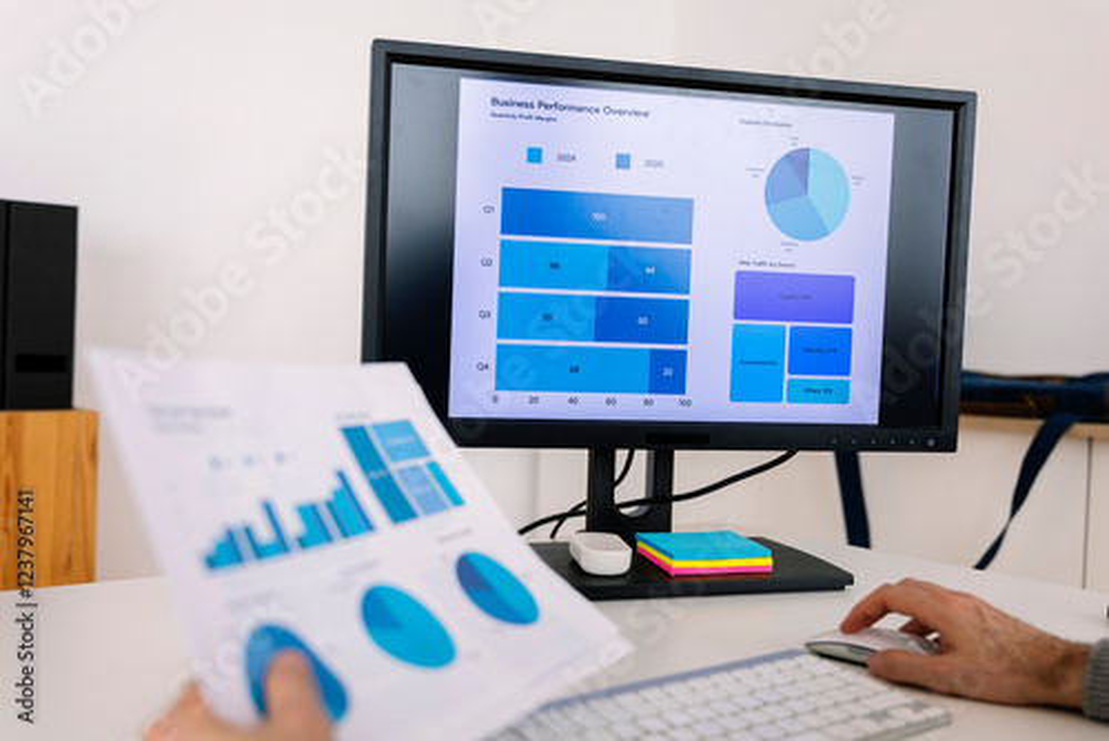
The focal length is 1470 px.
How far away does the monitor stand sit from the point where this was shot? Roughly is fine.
4 ft.

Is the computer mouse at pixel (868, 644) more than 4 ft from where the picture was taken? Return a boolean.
False

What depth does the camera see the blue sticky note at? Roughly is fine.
4 ft.

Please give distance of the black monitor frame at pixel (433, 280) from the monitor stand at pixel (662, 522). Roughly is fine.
1 ft.

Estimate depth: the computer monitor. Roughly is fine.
4 ft.

